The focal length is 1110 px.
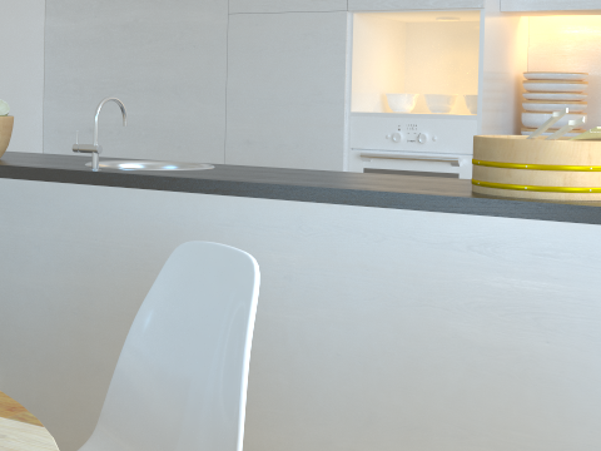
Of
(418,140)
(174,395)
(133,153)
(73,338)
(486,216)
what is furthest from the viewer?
(133,153)

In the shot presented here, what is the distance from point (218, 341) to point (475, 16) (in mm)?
3128

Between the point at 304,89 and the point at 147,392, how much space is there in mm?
2882

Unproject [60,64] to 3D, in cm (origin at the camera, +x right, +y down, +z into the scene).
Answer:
(-120, -80, 546)

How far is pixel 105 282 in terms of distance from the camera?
10.3 ft

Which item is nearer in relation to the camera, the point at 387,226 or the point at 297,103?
the point at 387,226

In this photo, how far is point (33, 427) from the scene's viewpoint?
4.81ft

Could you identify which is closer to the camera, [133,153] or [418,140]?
[418,140]

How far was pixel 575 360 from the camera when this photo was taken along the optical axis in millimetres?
2510

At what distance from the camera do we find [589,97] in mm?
4812

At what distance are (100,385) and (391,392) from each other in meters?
0.90

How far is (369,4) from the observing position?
462cm

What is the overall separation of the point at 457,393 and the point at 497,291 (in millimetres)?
266

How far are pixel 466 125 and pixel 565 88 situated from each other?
18.3 inches

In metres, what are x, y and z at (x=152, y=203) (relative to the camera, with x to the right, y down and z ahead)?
(-0.41, -0.06, 3.03)

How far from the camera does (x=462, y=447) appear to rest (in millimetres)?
2655

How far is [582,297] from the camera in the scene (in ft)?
8.16

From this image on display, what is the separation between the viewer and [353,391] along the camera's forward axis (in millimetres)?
2782

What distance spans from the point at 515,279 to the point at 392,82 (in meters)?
2.65

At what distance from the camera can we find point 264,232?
287cm

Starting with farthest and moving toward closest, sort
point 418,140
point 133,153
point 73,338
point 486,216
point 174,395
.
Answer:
point 133,153
point 418,140
point 73,338
point 486,216
point 174,395

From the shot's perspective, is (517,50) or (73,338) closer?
(73,338)

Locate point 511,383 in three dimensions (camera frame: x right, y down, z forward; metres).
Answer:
(0.48, 0.36, 2.58)
